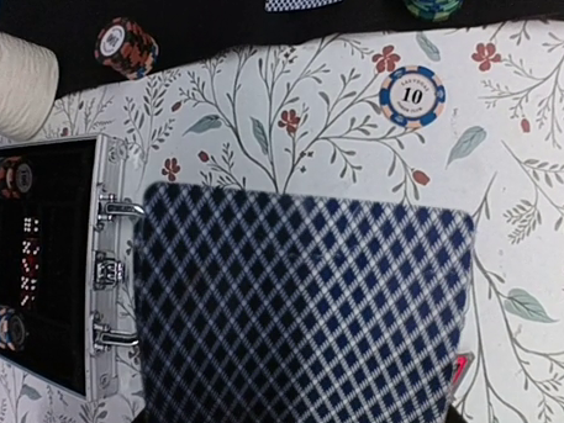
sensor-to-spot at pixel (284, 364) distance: 64 millimeters
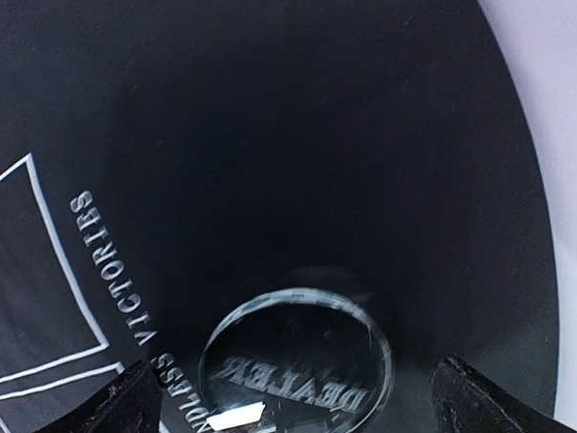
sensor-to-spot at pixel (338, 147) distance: 95 millimeters
